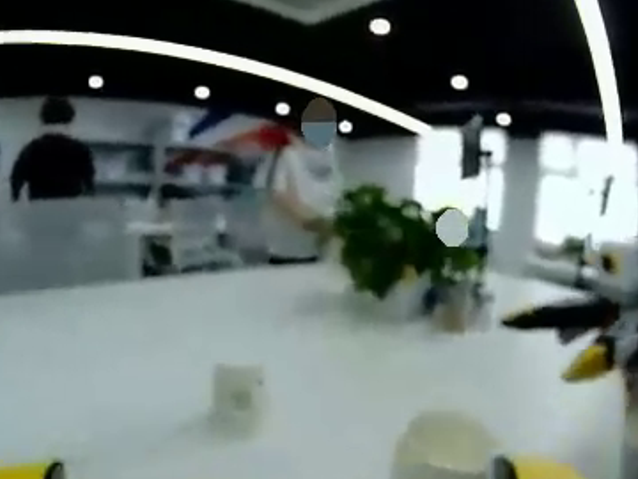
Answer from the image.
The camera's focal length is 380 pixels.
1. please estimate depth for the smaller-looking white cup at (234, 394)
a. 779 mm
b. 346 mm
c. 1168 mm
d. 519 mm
b
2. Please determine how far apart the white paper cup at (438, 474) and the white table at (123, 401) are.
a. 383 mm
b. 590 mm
a
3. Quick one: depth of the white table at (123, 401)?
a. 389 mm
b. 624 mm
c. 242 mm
a
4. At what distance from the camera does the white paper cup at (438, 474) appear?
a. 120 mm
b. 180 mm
b
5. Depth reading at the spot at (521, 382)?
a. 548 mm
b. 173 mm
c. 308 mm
a
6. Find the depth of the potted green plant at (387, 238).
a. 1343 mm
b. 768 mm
b
